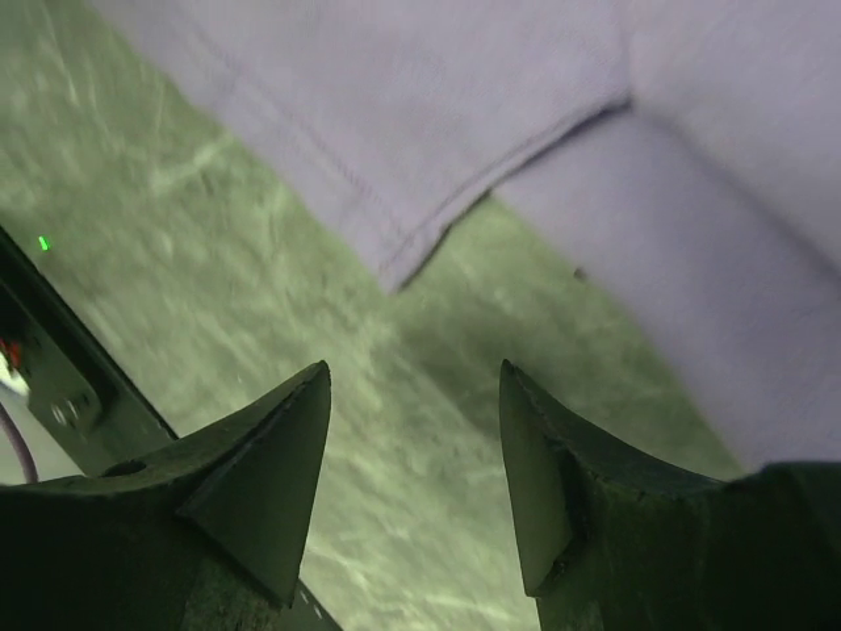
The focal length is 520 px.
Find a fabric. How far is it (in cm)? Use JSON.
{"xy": [737, 303], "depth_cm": 11.4}
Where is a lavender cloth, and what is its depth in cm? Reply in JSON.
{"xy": [392, 108], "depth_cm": 13.4}
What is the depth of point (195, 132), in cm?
17.1
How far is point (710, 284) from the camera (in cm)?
11.5
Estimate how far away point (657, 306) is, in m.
0.123
